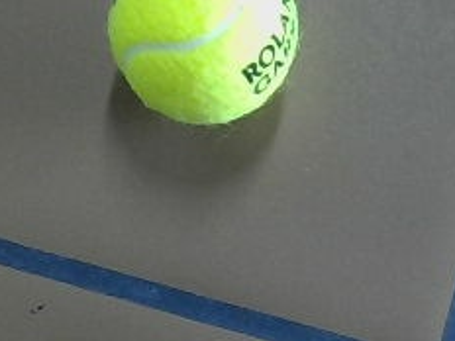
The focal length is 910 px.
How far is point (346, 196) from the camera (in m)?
0.356
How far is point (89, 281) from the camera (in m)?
0.356
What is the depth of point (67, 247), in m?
0.357
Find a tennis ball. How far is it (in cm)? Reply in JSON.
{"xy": [201, 22], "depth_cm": 29.6}
